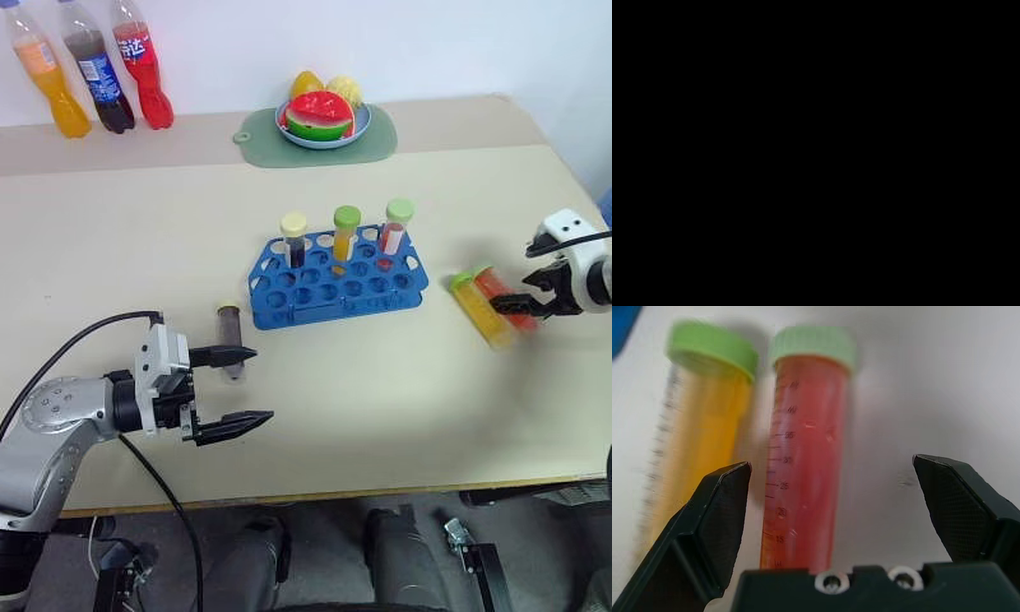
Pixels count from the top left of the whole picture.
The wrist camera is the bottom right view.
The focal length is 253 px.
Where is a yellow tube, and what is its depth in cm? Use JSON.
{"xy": [701, 434], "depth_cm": 10.4}
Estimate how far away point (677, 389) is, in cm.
11.7
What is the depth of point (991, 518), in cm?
6.1
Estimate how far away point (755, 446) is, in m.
0.117
